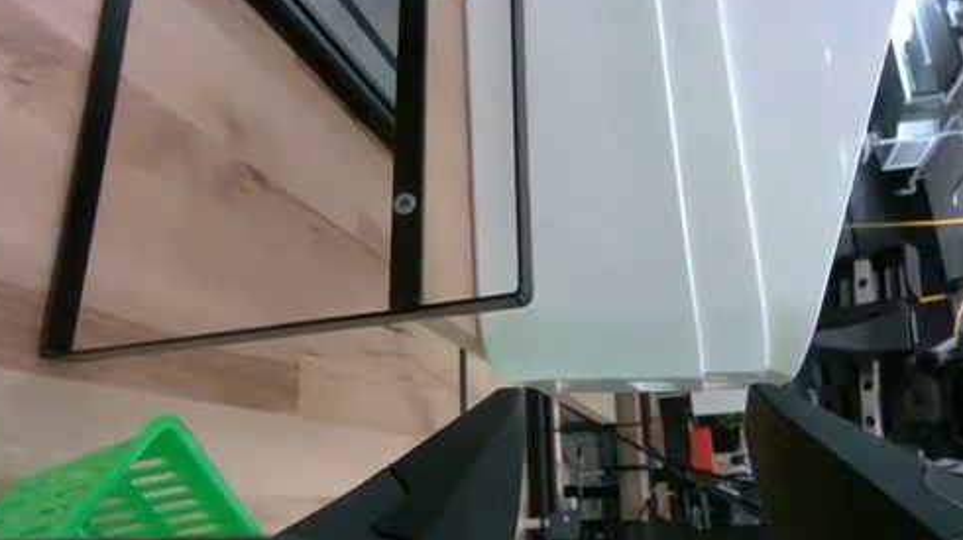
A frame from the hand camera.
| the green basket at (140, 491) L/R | left |
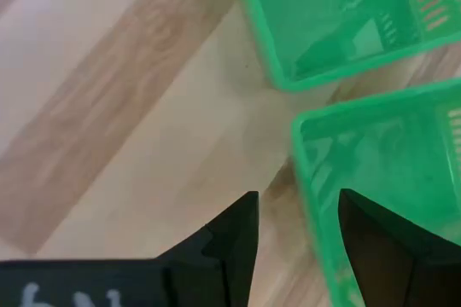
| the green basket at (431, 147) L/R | right |
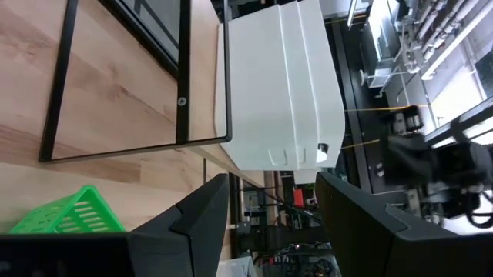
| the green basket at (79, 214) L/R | left |
